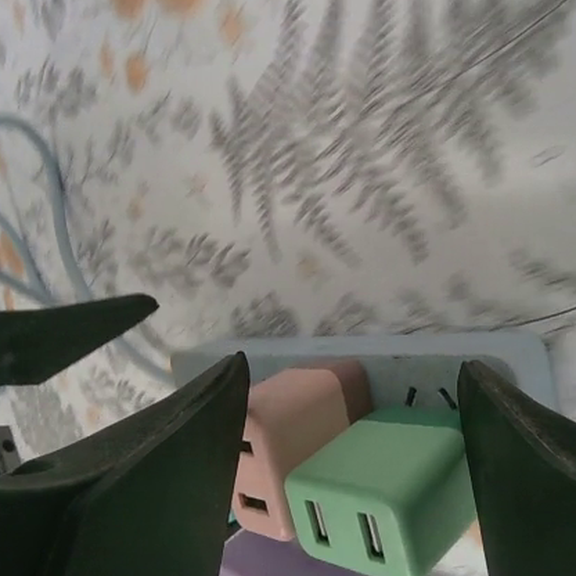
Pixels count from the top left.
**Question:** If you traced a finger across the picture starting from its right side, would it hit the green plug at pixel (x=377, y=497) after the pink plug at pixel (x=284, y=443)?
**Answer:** No

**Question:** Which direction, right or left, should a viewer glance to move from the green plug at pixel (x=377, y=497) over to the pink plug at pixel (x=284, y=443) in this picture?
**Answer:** Left

